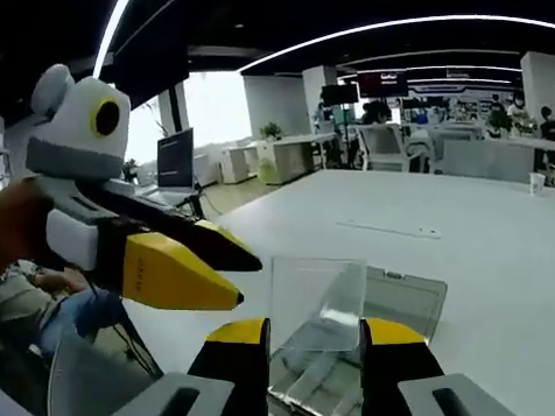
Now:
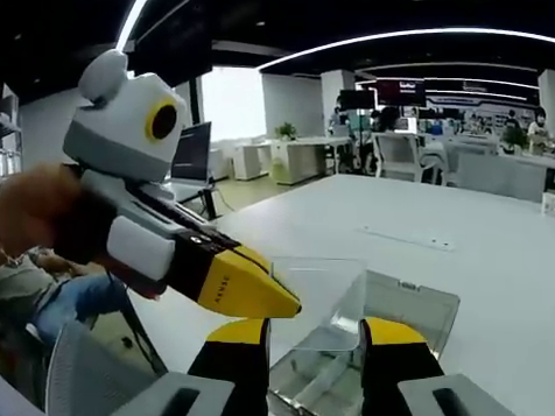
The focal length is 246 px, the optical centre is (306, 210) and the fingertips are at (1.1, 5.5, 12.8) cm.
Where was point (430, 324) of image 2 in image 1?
[417, 312]
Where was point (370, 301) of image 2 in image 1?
[356, 292]
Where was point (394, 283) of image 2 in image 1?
[379, 274]
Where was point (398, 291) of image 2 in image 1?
[383, 282]
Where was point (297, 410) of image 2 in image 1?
[289, 406]
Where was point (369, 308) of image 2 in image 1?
[355, 299]
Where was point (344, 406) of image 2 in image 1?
[336, 399]
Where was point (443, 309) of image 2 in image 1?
[430, 296]
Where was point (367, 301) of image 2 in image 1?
[354, 293]
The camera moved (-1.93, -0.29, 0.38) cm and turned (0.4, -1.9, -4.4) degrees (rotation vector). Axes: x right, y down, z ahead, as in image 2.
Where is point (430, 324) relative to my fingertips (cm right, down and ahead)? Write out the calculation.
Match in image 1: (417, 312)
Lens distortion: too large to triangulate
Estimated depth: about 27.3 cm
Right of the camera: about 16.6 cm
Down from the camera: about 15.2 cm
From the fingertips = (right, down, depth) - fingertips = (16.6, 15.2, 27.3) - (1.1, 5.5, 12.8) = (15.5, 9.7, 14.5) cm
Between the fingers? no
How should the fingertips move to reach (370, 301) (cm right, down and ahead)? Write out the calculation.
Match in image 1: (356, 292)
Lens distortion: too large to triangulate
Estimated depth: about 33.7 cm
Right of the camera: about 9.4 cm
Down from the camera: about 13.3 cm
From the fingertips = (right, down, depth) - fingertips = (9.4, 13.3, 33.7) - (1.1, 5.5, 12.8) = (8.3, 7.8, 20.9) cm
Between the fingers? no
